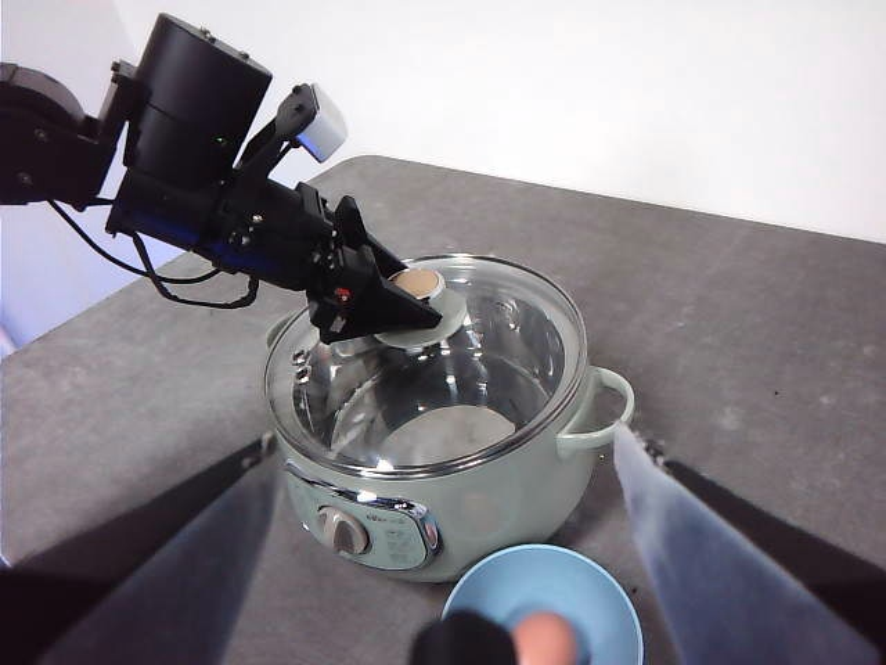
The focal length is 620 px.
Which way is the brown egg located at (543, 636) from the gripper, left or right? right
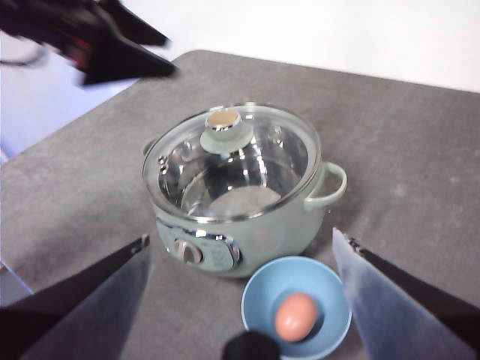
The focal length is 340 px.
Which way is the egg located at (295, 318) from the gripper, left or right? right
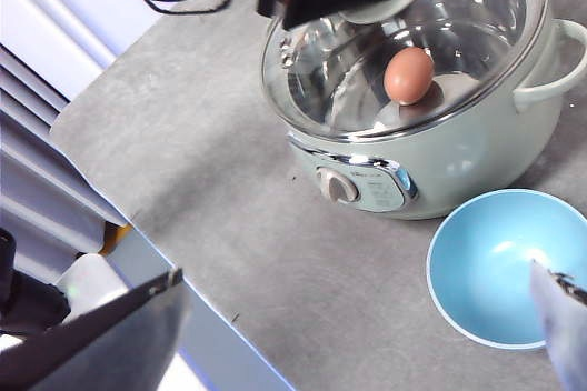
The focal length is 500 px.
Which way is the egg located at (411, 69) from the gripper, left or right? right
